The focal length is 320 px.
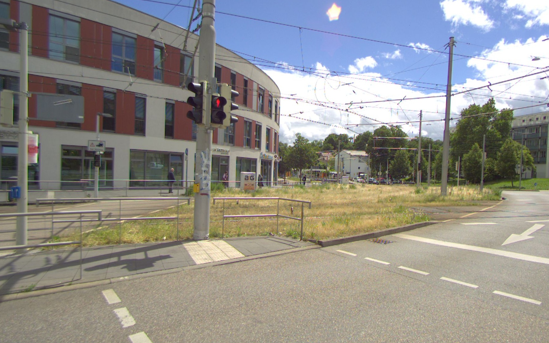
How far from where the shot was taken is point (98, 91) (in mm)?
21304

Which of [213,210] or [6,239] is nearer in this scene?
[6,239]

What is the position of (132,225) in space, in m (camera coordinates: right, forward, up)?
(-3.62, 8.11, -1.34)

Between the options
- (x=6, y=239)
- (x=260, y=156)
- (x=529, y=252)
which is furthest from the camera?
(x=260, y=156)

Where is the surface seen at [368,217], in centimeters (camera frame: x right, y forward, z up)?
(290, 962, -136)

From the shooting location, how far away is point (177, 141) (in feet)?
83.4

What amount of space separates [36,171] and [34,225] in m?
13.4

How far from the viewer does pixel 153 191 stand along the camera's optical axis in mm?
20564

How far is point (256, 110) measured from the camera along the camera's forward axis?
34.8 m

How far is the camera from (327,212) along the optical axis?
11906 mm

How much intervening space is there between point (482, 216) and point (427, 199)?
6691 mm

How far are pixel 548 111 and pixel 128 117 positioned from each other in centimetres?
9809

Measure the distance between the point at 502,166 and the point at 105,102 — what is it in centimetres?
6738

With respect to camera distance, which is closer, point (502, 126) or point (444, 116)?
point (444, 116)

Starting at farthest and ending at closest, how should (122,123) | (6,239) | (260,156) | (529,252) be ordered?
(260,156) > (122,123) > (6,239) > (529,252)

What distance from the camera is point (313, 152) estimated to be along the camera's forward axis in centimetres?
5149

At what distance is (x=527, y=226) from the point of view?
30.5 ft

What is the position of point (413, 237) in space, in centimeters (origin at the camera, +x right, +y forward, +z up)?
(336, 752, -154)

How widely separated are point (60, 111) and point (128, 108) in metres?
18.0

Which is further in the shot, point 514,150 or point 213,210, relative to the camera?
point 514,150

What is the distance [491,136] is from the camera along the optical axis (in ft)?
241

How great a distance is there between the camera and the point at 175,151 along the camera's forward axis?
2536 centimetres

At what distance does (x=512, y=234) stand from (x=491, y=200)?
41.0ft
